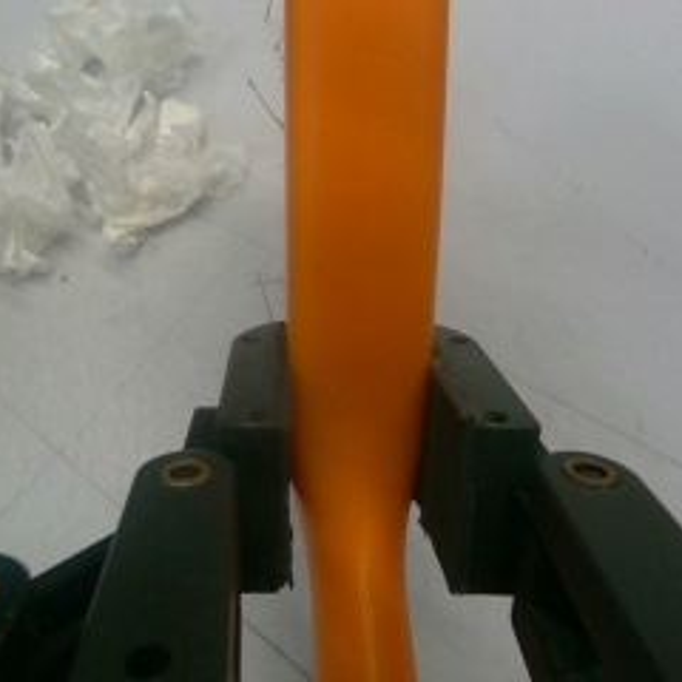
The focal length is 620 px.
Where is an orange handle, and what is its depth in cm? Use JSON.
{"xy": [365, 44], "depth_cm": 7.9}
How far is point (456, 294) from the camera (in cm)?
18.5
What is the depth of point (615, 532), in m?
0.06
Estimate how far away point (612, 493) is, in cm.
6.8
